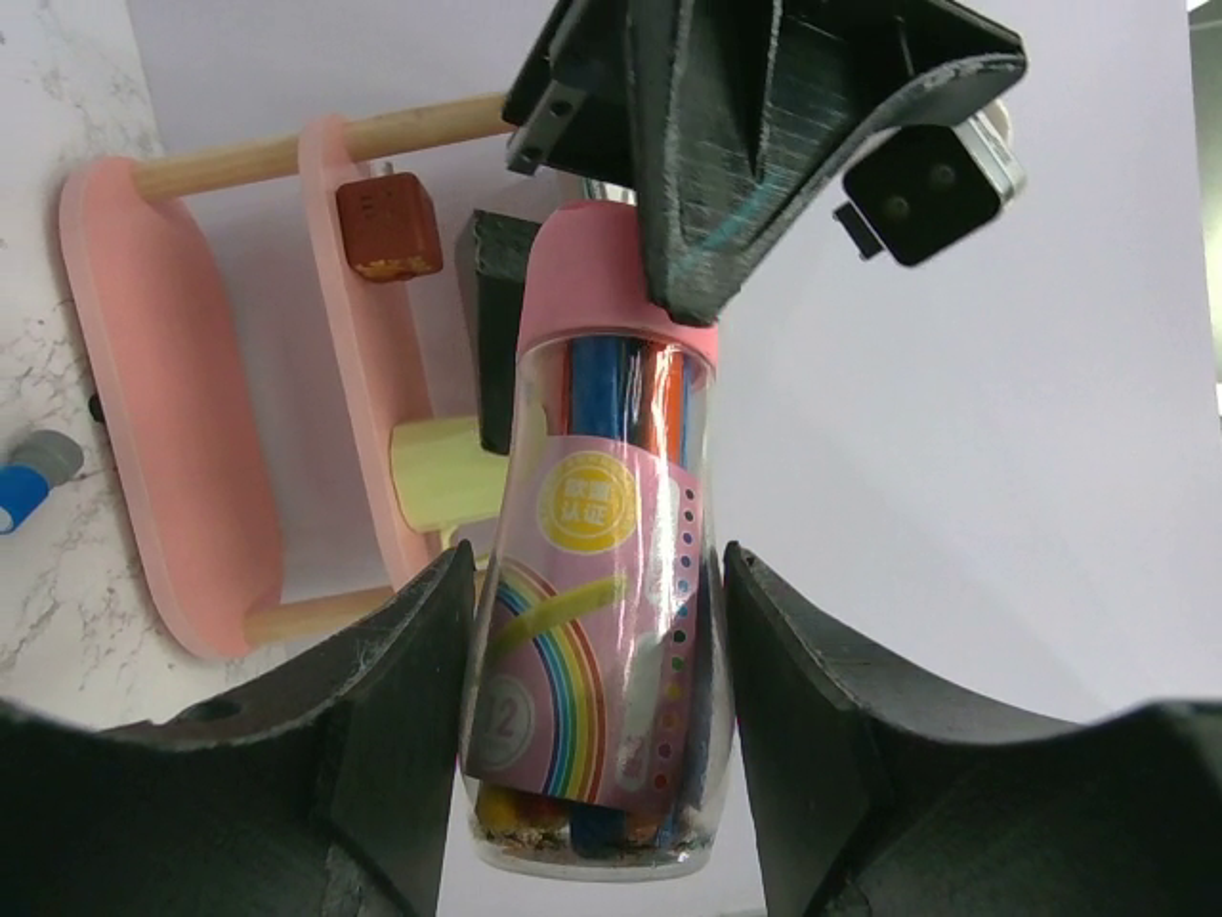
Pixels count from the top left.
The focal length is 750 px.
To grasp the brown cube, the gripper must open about 62 mm.
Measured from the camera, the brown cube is 506 mm away.
